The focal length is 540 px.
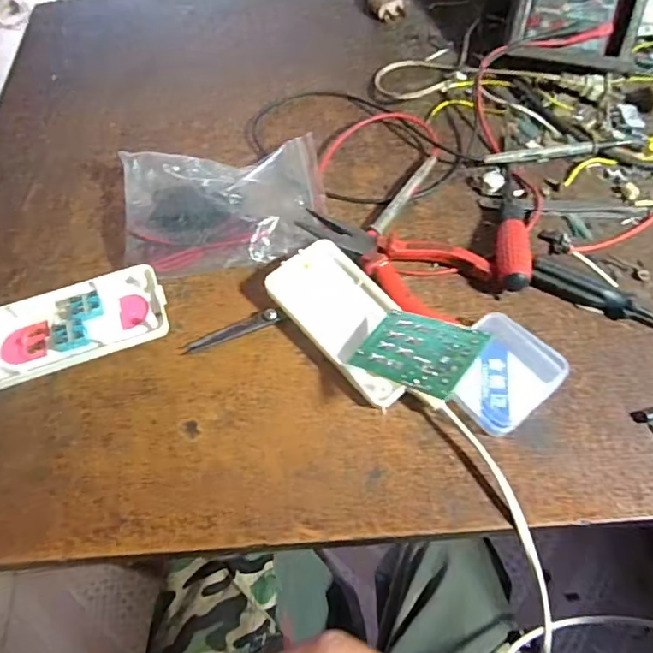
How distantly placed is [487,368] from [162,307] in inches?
9.20

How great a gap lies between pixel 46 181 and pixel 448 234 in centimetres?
34.6

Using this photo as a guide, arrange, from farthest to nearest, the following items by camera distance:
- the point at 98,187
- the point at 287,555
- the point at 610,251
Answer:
the point at 287,555
the point at 98,187
the point at 610,251

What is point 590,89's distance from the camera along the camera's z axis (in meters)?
0.489

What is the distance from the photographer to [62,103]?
0.526m

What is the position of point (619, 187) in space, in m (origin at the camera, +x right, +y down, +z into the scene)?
(0.243, -0.115, 0.446)

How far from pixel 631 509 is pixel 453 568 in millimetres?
338

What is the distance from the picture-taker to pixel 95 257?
433 mm

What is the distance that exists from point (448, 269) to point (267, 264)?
0.140m

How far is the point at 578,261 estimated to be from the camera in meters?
0.408

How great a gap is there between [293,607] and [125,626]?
0.569 meters

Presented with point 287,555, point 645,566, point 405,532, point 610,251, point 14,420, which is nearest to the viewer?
point 405,532

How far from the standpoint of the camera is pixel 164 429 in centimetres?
35.6

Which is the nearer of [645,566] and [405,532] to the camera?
[405,532]

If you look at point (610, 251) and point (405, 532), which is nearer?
point (405, 532)

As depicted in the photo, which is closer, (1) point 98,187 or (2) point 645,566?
(1) point 98,187

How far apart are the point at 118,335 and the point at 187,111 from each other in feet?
0.803

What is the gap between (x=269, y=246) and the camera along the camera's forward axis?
0.419m

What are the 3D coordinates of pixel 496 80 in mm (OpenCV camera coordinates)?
(161, -232, 509)

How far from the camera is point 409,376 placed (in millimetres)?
315

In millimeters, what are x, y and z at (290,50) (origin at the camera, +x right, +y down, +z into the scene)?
(-37, -286, 559)

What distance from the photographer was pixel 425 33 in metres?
0.564

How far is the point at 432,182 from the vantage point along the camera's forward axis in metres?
0.459
